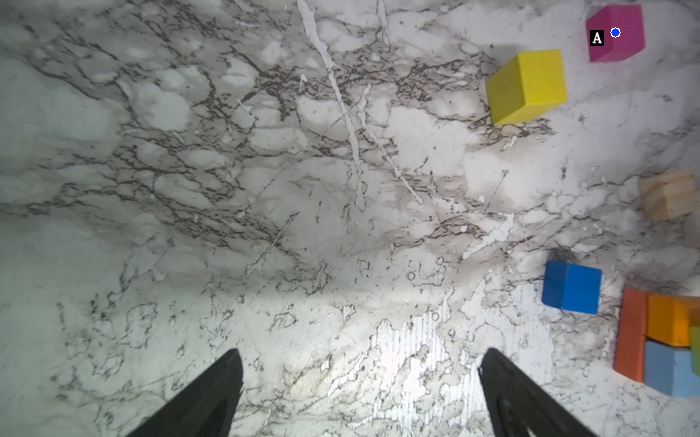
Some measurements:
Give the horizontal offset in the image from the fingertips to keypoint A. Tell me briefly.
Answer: Roughly 18.2 centimetres to the right.
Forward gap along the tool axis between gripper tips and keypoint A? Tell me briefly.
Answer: 14.7 centimetres or so.
